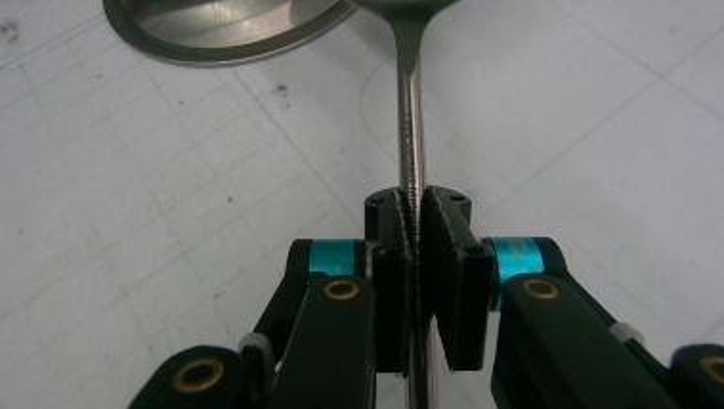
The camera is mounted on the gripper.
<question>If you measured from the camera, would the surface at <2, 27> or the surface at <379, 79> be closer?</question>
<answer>The surface at <379, 79>.</answer>
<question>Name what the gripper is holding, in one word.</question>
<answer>Utensil</answer>
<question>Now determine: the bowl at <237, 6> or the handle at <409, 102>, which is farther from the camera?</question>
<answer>The bowl.</answer>
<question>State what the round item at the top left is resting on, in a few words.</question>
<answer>On the whitish surface</answer>
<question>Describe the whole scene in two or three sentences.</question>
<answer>A black gripper with teal bands holds a metal utensil by its thin handle. A round, shiny metal dish is partly visible at the top left. The surface below is whitish, with faint lines and a few dark marks.</answer>
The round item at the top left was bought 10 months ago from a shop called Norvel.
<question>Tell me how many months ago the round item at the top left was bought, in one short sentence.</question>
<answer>It was bought 10 months ago.</answer>
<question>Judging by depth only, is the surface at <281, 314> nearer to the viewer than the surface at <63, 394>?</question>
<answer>Yes.</answer>
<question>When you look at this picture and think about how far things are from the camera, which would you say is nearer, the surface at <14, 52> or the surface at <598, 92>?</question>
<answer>The surface at <598, 92>.</answer>
